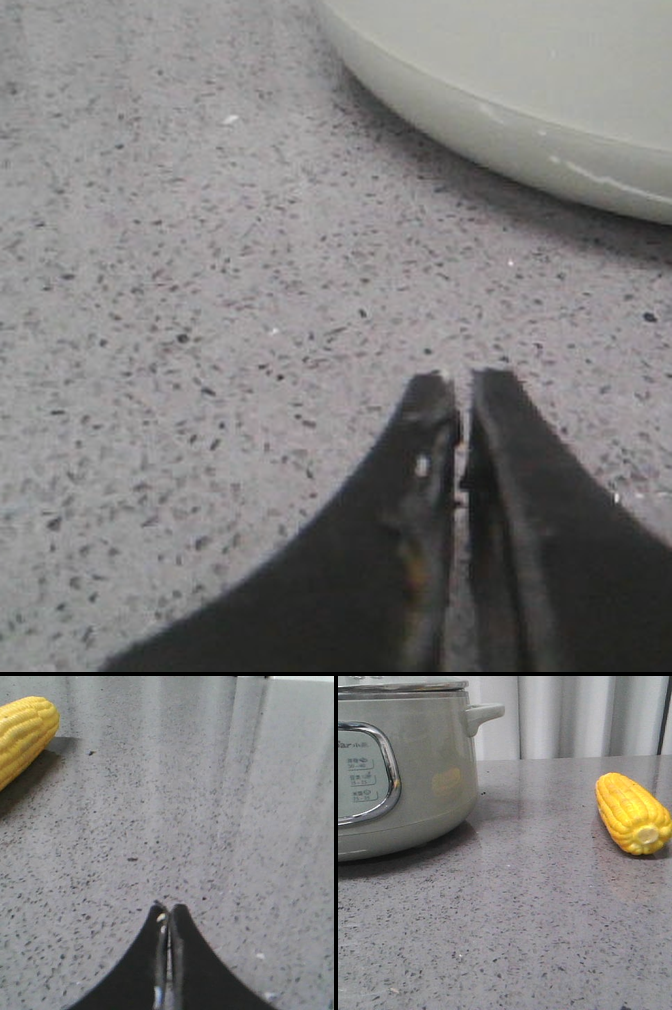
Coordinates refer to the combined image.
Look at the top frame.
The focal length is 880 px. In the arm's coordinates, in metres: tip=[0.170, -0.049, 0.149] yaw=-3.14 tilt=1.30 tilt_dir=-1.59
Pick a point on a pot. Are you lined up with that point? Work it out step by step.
Pot: at (604, 11)
Going straight down, the gripper lands at: (425, 648)
Error right in the picture ≈ 0.027 m
Error up in the picture ≈ 0.100 m
Picture right, in the arm's axes = (cos(yaw), sin(yaw)) = (cos(-3.14), sin(-3.14)) = (-1.000, -0.002)
Picture up, in the arm's axes = (-sin(yaw), cos(yaw)) = (0.002, -1.000)
Move = error right × picture right + error up × picture up = 0.027 × (-1.000, -0.002) + 0.100 × (0.002, -1.000) = (-0.027, -0.100) m
Goal = tip + move = (0.170, -0.049) + (-0.027, -0.100) = (0.143, -0.149) m
Length of the move = √((-0.027)² + (-0.100)²) = 0.104 m
Lined up (within 0.02 m)? 0.104 ≥ 0.02, so no
